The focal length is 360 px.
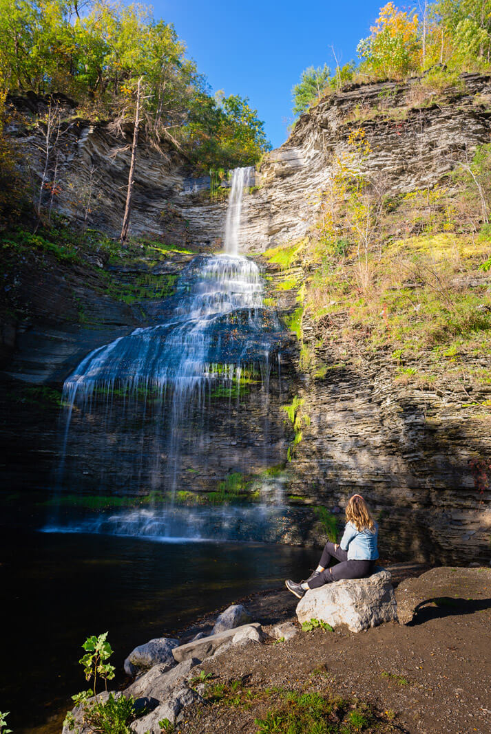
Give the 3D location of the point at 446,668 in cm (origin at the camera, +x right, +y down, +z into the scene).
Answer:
(168, 253, 305)

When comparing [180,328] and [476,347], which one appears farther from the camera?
[180,328]

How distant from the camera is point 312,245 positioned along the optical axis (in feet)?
54.4

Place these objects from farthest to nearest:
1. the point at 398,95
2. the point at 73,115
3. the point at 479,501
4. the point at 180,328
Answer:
the point at 73,115, the point at 398,95, the point at 180,328, the point at 479,501

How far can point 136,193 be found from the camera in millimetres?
25672

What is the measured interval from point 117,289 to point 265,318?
791cm

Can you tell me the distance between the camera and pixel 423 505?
8000mm

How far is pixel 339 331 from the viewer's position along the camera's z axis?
11.4 metres

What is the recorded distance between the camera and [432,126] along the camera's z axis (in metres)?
16.9

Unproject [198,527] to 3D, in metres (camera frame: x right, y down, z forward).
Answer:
(-1.47, 5.07, 11.47)

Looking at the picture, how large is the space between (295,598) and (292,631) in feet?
7.39

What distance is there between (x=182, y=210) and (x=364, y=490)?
2430 cm

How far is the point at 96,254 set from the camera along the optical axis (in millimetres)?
18766

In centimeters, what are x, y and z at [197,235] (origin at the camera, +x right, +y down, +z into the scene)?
(-343, -936, 2595)

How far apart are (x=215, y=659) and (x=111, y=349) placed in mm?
12177

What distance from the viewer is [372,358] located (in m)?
9.97

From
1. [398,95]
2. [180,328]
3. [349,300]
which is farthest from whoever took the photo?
[398,95]

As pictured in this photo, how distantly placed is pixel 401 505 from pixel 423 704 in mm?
6451

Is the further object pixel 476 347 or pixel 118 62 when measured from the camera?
pixel 118 62

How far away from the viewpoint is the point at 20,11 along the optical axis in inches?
885

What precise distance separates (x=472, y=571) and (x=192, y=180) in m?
29.7

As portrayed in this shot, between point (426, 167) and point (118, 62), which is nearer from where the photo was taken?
point (426, 167)

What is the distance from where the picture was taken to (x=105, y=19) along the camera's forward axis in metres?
25.6
